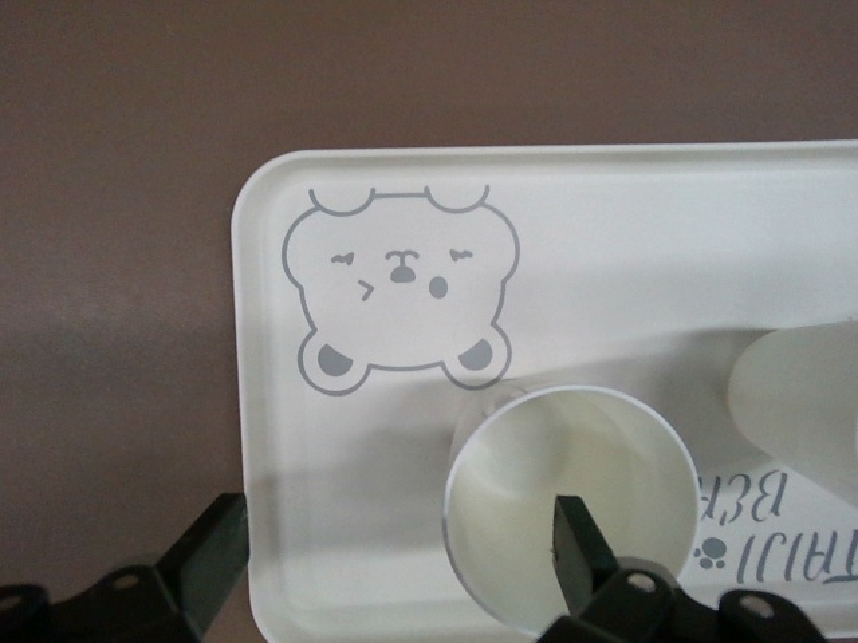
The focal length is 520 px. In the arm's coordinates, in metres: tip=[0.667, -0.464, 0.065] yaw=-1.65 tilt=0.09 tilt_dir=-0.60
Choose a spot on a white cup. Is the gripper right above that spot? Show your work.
White cup: at (531, 445)
Where the gripper would land: (403, 466)
Error right in the picture ~ 0.058 m
Error up in the picture ~ 0.009 m
Picture right, in the arm's axes = (cos(yaw), sin(yaw)) = (cos(-1.65), sin(-1.65)) = (-0.079, -0.997)
Picture up, in the arm's axes = (-sin(yaw), cos(yaw)) = (0.997, -0.079)
Move = error right * picture right + error up * picture up = 0.058 * (-0.079, -0.997) + 0.009 * (0.997, -0.079) = (0.004, -0.059) m
Goal = tip + move = (0.667, -0.464) + (0.004, -0.059) = (0.671, -0.523) m
Distance to move = sqrt(0.004**2 + (-0.059)**2) = 0.059 m
Lined up (within 0.02 m)? 0.059 >= 0.02, so no
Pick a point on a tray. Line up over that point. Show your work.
Tray: at (409, 280)
Where the gripper would land: (403, 466)
Error right in the picture ~ 0.004 m
Error up in the picture ~ 0.083 m
Picture right, in the arm's axes = (cos(yaw), sin(yaw)) = (cos(-1.65), sin(-1.65)) = (-0.079, -0.997)
Picture up, in the arm's axes = (-sin(yaw), cos(yaw)) = (0.997, -0.079)
Move = error right * picture right + error up * picture up = 0.004 * (-0.079, -0.997) + 0.083 * (0.997, -0.079) = (0.082, -0.011) m
Goal = tip + move = (0.667, -0.464) + (0.082, -0.011) = (0.749, -0.475) m
Distance to move = sqrt(0.082**2 + (-0.011)**2) = 0.083 m
Already lined up (within 0.02 m)? 0.083 >= 0.02, so no
